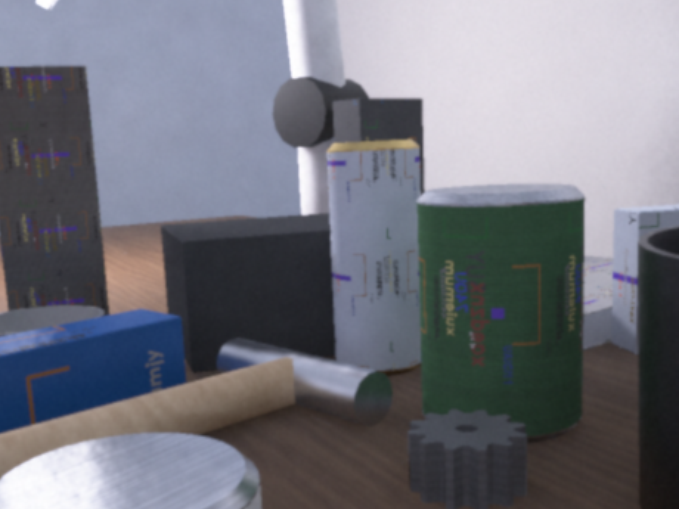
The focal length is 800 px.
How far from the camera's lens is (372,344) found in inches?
17.85

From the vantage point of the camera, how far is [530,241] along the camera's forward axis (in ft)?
1.09

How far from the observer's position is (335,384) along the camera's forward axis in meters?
0.38

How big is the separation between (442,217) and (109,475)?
0.576 ft

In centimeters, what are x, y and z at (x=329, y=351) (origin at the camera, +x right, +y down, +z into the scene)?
(-0.6, 6.2, 50.8)

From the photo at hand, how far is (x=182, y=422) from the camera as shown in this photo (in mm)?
354

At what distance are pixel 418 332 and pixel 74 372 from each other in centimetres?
19.3

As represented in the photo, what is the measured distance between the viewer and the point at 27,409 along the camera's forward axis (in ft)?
1.24

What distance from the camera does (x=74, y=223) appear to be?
23.67 inches

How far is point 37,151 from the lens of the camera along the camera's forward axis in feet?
1.92

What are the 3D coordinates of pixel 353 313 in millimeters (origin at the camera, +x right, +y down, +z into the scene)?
(8, 34, 455)

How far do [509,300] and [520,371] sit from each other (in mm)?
31

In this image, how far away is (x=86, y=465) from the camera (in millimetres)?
252

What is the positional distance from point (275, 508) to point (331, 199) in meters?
0.21

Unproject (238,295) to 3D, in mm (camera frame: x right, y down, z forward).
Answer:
(-62, 25, 485)

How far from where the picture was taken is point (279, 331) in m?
0.50
